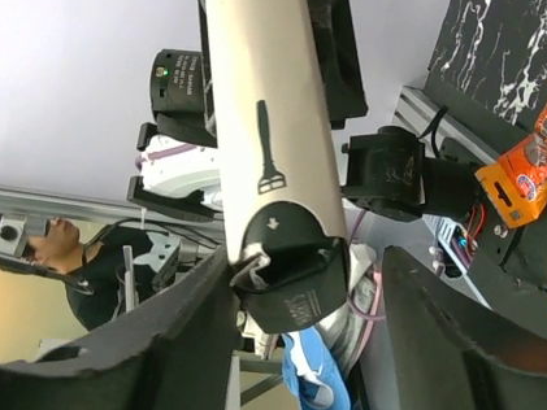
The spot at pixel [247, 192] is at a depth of 13.0 cm.
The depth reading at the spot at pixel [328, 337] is 80.8 cm.
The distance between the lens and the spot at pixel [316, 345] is 78.7 cm.
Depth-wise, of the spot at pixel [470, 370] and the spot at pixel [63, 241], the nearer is the spot at pixel [470, 370].
